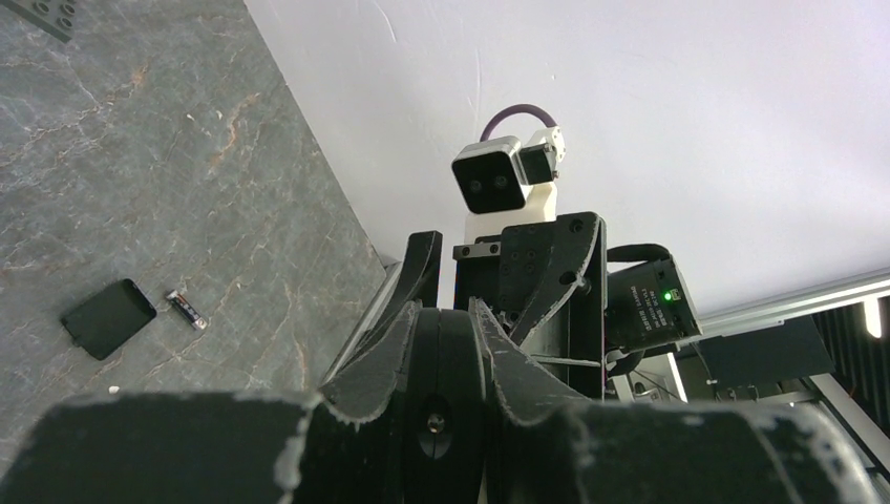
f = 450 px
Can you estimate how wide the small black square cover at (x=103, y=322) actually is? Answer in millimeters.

40 mm

